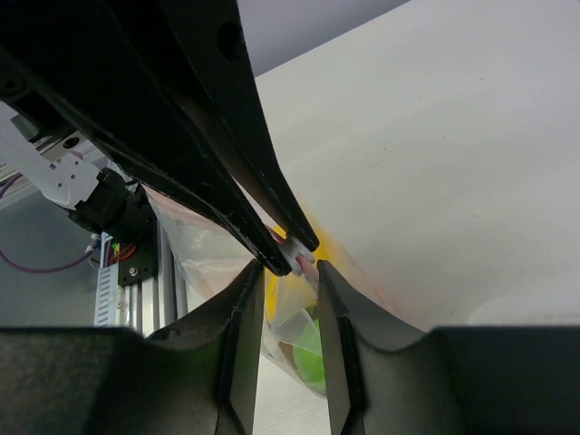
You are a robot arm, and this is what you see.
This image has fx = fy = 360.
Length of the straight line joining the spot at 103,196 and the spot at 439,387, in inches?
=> Around 21.6 inches.
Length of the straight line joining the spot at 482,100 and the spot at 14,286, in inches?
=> Around 34.1 inches.
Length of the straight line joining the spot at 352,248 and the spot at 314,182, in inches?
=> Around 5.0 inches.
